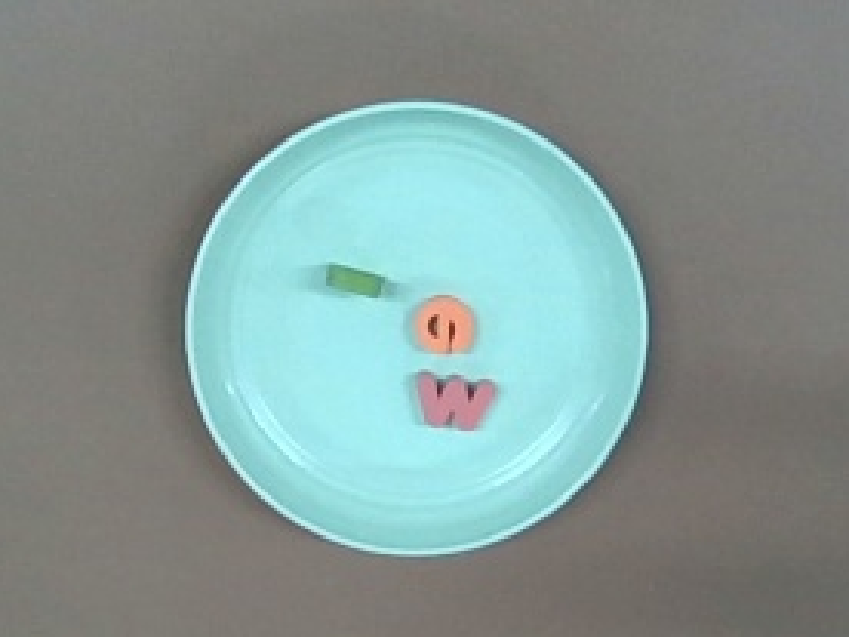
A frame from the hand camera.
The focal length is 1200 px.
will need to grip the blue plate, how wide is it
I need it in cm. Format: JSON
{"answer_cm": 19.8}

